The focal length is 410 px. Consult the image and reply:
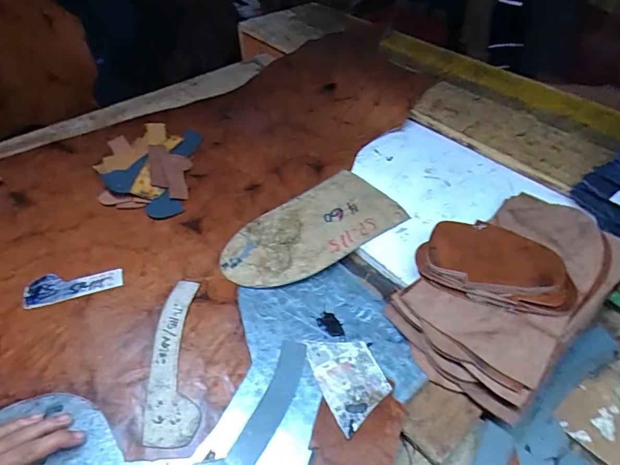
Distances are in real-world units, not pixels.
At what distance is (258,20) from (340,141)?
61.0cm

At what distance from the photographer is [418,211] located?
0.63m

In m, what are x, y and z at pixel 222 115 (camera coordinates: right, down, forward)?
(-0.194, -0.258, 0.896)

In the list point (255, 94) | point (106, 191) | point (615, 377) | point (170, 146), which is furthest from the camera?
point (255, 94)

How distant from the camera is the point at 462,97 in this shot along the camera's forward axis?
808 millimetres

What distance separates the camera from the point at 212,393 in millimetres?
452

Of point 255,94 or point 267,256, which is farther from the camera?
point 255,94

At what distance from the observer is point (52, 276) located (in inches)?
21.84

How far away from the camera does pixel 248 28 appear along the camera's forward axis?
3.501ft

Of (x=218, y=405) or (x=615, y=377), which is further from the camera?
(x=615, y=377)

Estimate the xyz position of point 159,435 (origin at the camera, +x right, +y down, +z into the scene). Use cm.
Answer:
(-15.5, 21.0, 41.9)

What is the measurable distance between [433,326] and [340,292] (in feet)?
0.46

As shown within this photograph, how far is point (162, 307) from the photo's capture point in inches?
20.82

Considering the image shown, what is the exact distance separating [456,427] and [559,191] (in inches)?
16.13

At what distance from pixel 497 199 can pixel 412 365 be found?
317 mm

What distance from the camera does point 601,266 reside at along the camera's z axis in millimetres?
505

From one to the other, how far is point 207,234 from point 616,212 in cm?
58.6

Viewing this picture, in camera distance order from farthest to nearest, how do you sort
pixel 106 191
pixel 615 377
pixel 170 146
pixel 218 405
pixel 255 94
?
pixel 255 94 → pixel 170 146 → pixel 106 191 → pixel 615 377 → pixel 218 405

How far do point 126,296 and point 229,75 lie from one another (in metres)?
0.65

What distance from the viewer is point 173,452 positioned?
1.340ft

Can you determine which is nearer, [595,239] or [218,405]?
[218,405]

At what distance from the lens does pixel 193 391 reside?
1.482ft

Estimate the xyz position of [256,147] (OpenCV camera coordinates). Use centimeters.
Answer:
(-10.4, -16.7, 79.4)
